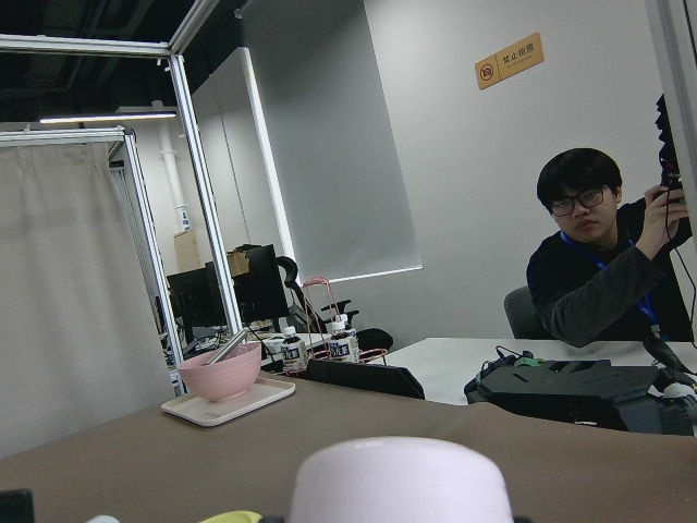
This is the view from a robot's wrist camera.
the surface at (80, 425) observed depth (cm) = 163
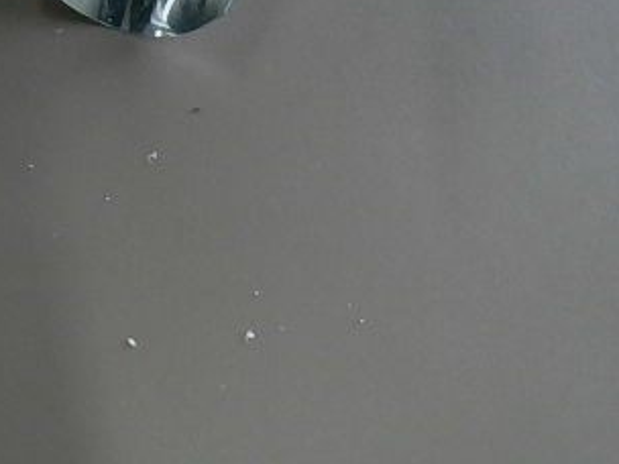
the surface at (102, 428) observed depth (cm) = 32
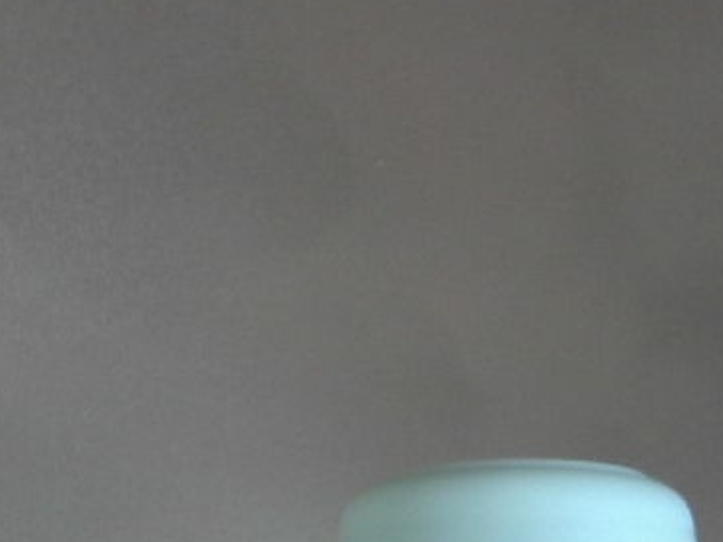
the surface at (594, 102) observed depth (cm) = 17
